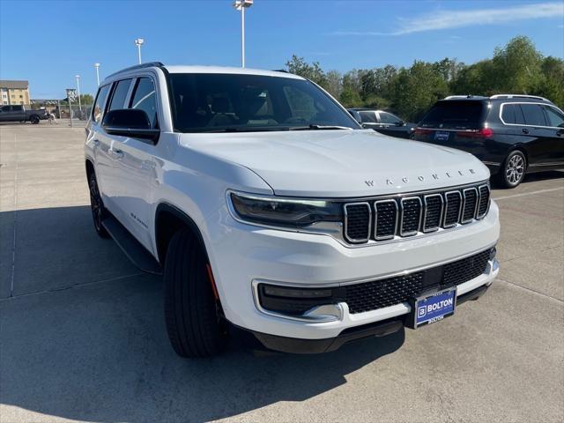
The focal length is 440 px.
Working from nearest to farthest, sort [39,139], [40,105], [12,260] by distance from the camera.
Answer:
1. [12,260]
2. [39,139]
3. [40,105]

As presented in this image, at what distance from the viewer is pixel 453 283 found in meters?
2.68

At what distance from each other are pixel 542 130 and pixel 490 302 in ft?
23.8

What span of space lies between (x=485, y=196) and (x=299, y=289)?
1.53 metres

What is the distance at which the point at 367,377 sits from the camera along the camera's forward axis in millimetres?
2818

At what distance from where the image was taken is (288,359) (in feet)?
9.87

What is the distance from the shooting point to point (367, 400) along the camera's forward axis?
260 cm

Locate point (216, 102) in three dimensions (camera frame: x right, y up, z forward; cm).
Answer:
(-51, 84, 344)

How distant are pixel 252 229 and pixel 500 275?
339 centimetres

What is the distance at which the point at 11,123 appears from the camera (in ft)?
147

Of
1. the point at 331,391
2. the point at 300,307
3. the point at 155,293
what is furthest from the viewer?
the point at 155,293

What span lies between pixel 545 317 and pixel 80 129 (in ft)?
125

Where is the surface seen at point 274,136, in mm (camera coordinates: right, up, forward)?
(-54, 546, 3223)

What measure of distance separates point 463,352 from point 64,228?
208 inches

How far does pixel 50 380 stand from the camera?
2.74m

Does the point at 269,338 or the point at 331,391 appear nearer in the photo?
the point at 269,338

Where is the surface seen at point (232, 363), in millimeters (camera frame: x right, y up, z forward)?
(-329, -1005, 2938)

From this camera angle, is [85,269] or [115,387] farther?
[85,269]

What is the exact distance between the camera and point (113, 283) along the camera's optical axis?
13.9ft

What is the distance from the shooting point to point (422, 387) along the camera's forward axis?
273 centimetres

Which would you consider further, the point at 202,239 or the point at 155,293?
the point at 155,293

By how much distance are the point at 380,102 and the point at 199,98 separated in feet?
209

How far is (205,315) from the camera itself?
2600 mm
